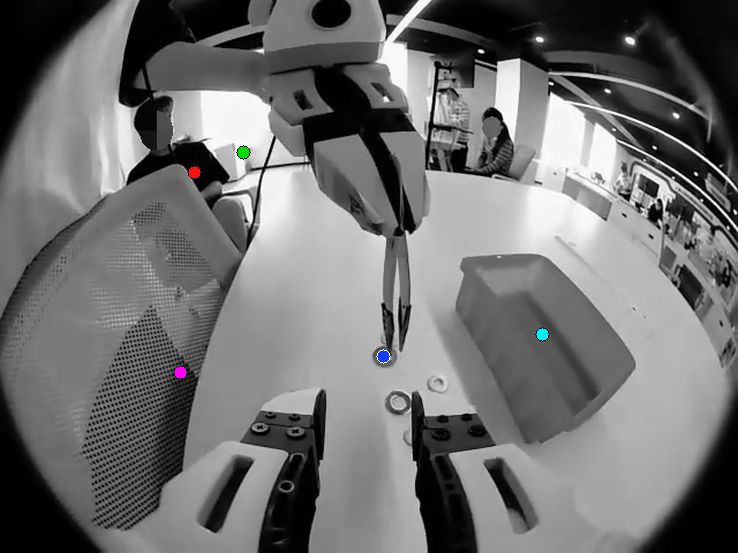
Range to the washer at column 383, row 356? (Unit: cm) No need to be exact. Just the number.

18

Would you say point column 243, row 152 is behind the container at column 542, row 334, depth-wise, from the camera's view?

Yes

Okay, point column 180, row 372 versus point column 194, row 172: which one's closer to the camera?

point column 180, row 372

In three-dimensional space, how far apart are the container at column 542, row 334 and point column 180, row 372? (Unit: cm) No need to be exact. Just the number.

35

